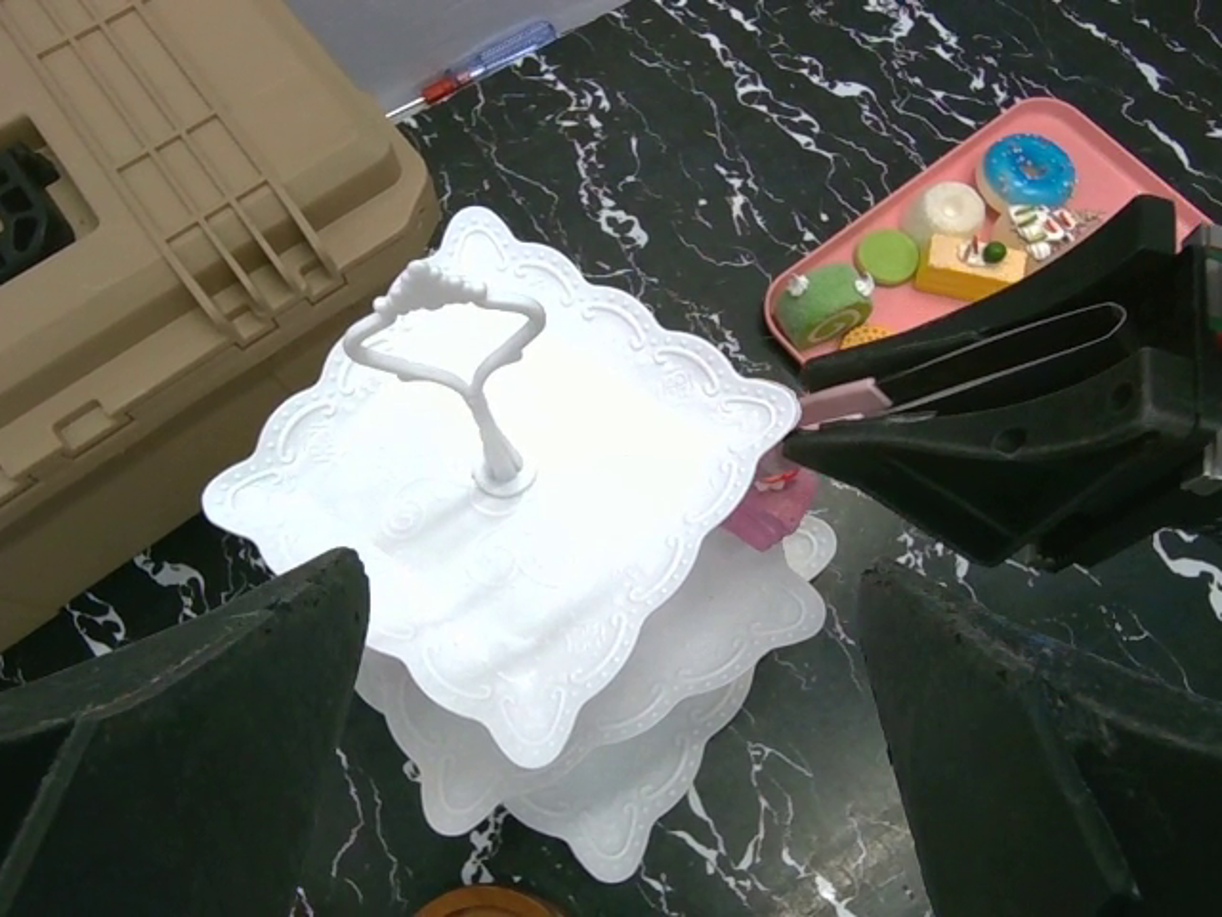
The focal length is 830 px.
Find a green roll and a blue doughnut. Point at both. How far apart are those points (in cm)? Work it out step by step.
Green roll: at (825, 304), depth ≈ 53.5 cm
Blue doughnut: at (1028, 170), depth ≈ 58.3 cm
Offset in the image plane ≈ 18.9 cm
Depth offset = 58.3 − 53.5 = 4.8 cm
Distance = √(offset in the image plane² + depth offset²) = √(18.9² + 4.8²) = 19.5 cm
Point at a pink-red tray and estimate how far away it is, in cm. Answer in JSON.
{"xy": [1112, 176], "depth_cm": 61.4}
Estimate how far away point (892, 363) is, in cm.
27.2
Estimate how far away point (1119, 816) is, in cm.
7.2
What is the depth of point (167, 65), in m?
0.39
